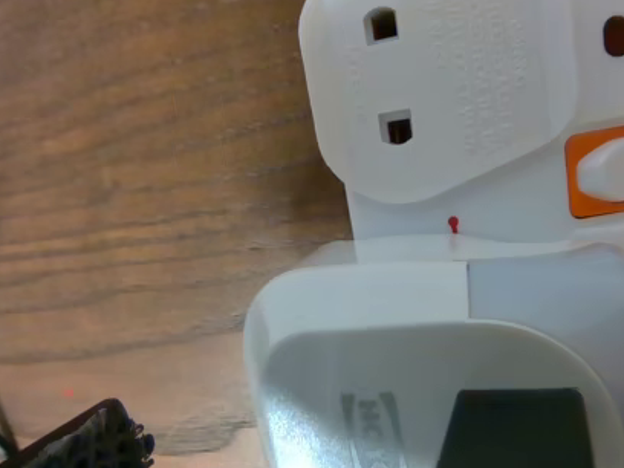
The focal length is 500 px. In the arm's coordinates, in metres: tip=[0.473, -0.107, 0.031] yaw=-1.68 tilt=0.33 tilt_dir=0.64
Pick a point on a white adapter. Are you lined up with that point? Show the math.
White adapter: pixel (474, 340)
Going straight down, the gripper lands at: (361, 425)
Offset right in the picture ≈ 0.020 m
Offset up in the picture ≈ 0.026 m
Picture right, in the arm's axes = (cos(yaw), sin(yaw)) = (cos(-1.68), sin(-1.68)) = (-0.109, -0.994)
Picture up, in the arm's axes = (-sin(yaw), cos(yaw)) = (0.994, -0.109)
Move = offset right × picture right + offset up × picture up = 0.020 × (-0.109, -0.994) + 0.026 × (0.994, -0.109) = (0.024, -0.023) m
Target = tip + move = (0.473, -0.107) + (0.024, -0.023) = (0.497, -0.130) m
Length of the move = √(0.024² + (-0.023)²) = 0.033 m
Lined up (within 0.02 m)? 0.033 ≥ 0.02, so no
